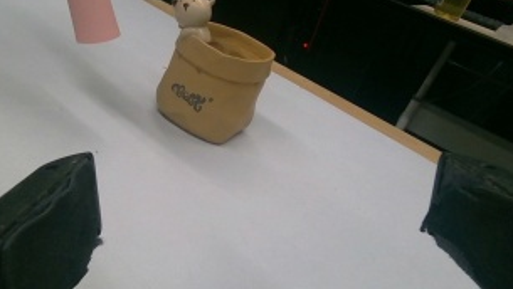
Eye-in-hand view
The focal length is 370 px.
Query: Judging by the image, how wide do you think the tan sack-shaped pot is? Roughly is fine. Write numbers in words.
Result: seven centimetres
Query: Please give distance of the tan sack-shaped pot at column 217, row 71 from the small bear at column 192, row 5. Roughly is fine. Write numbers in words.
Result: five centimetres
